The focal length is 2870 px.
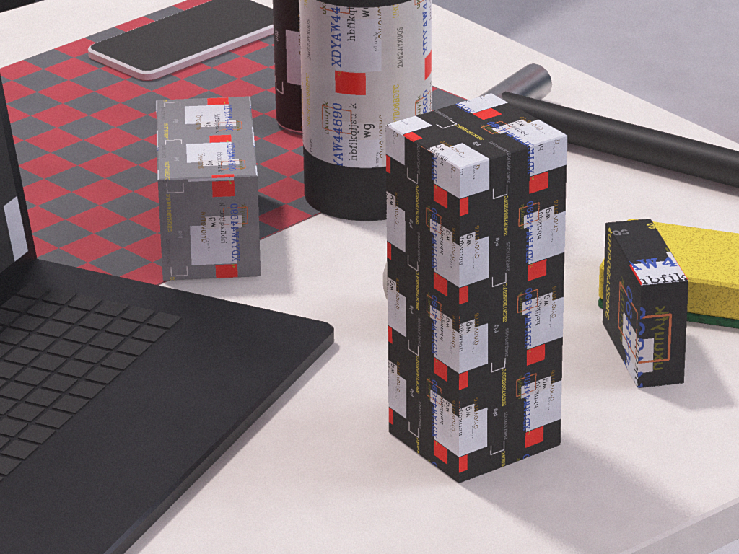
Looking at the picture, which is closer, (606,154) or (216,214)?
(216,214)

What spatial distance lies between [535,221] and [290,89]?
48.3cm

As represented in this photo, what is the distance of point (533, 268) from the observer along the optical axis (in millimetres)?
1606

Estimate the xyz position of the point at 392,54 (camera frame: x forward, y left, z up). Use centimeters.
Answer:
(188.2, -1.5, 14.6)

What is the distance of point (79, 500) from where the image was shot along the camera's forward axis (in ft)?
5.26

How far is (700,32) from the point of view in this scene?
3.86m

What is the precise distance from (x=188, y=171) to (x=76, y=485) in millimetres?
291

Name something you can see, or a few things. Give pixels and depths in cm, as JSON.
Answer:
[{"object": "phone", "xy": [185, 38], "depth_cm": 219.7}, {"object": "box", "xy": [475, 284], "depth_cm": 158.5}]

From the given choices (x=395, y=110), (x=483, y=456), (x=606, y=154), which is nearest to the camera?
(x=483, y=456)

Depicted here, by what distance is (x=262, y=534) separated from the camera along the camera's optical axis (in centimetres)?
159.5

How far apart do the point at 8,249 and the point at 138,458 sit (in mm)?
249

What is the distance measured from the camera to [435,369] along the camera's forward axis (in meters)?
1.62

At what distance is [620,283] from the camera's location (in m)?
1.75

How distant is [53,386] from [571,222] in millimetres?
404

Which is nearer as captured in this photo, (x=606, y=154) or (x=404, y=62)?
(x=404, y=62)

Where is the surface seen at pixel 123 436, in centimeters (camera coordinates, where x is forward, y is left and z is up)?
(166.5, 14.3, -9.2)

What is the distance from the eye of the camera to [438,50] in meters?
2.19

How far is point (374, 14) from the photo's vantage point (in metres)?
1.87
